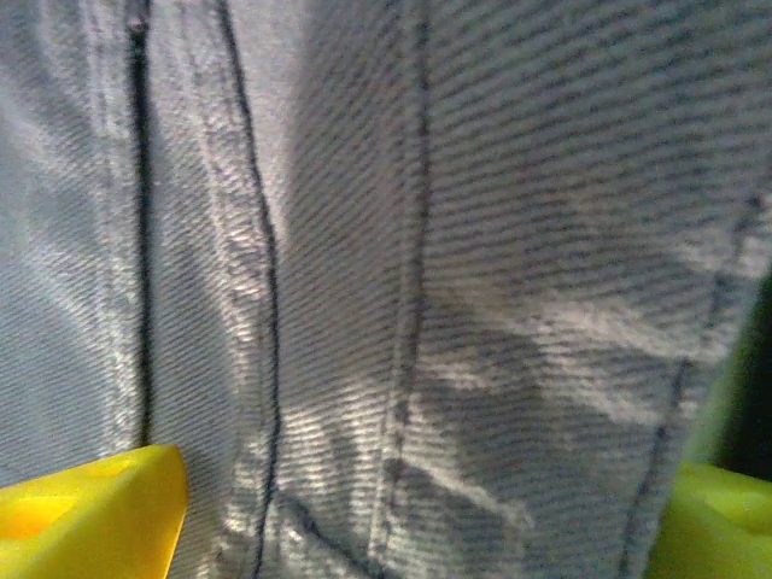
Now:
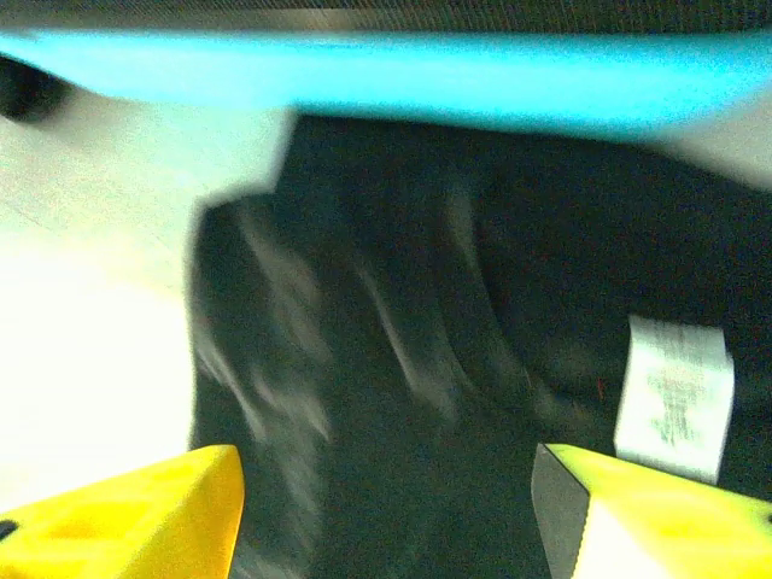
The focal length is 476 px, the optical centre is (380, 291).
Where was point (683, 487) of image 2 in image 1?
on the gripper
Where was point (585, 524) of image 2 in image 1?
on the gripper
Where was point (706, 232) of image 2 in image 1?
out of view
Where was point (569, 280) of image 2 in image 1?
out of view
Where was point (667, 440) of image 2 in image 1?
out of view
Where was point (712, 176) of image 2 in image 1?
out of view
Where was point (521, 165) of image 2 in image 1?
out of view
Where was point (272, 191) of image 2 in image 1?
out of view
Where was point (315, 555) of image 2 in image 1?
out of view
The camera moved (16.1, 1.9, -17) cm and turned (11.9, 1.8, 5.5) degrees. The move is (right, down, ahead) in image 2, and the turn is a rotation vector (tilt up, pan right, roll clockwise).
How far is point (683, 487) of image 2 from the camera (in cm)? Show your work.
In image 1: it moves with the camera, so can't triangulate
Estimated depth ≈ 7.2 cm
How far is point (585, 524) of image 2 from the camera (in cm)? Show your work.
In image 1: it moves with the camera, so can't triangulate
Estimated depth ≈ 7.1 cm
